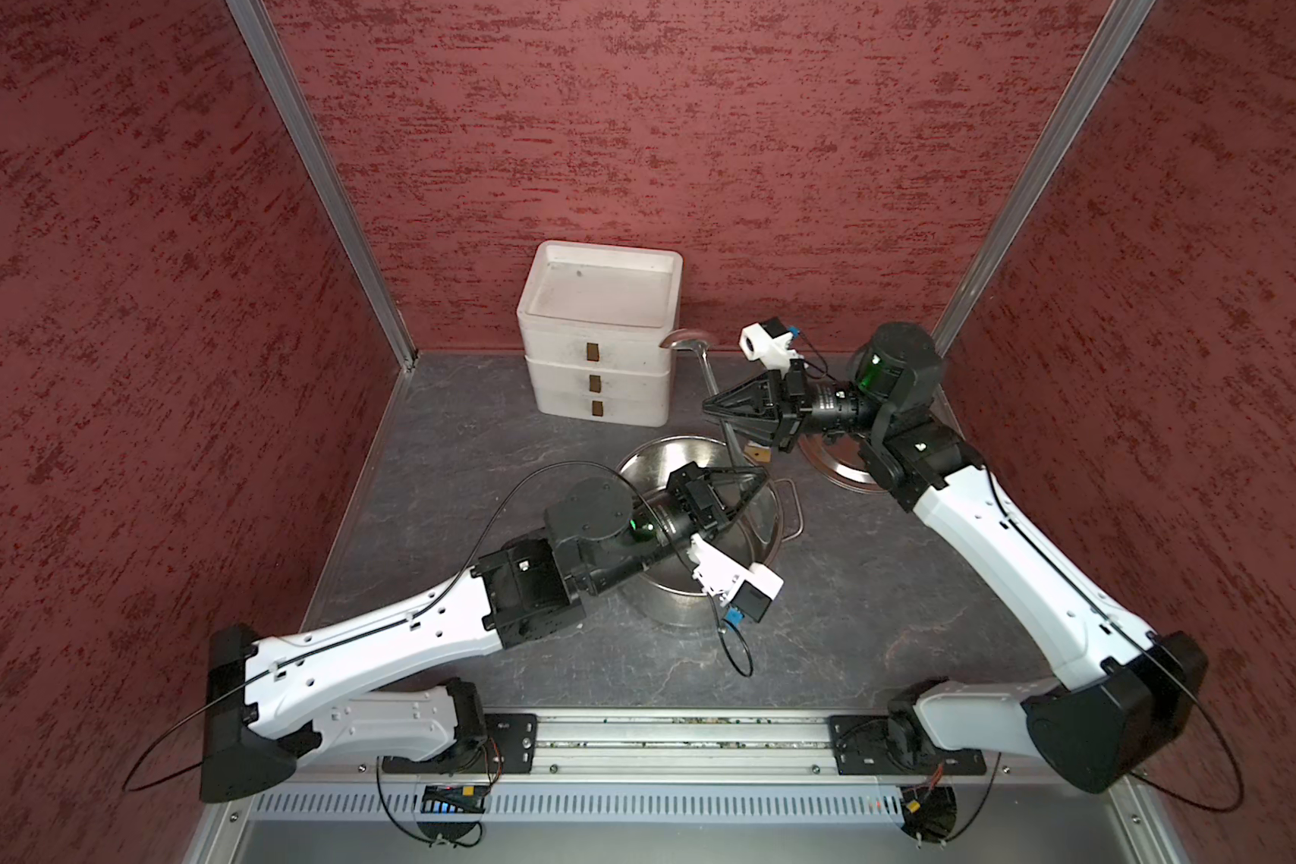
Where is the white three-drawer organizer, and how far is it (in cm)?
(596, 322), 93.6 cm
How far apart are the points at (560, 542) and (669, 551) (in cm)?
12.4
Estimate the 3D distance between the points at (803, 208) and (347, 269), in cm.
85.3
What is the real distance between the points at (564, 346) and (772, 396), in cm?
49.0
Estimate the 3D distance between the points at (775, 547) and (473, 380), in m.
0.736
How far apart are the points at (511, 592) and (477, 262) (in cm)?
78.9
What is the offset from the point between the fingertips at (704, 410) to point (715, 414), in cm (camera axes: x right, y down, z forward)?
1.0, 0.4, -1.3
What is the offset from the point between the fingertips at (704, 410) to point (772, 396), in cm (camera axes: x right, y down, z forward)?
6.9, -1.5, -2.0
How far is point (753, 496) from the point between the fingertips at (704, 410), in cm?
10.7
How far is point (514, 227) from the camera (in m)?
1.024
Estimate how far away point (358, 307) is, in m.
1.081
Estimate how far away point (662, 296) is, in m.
0.992
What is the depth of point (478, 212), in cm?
100.2
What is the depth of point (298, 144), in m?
0.877
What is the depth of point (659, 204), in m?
0.980
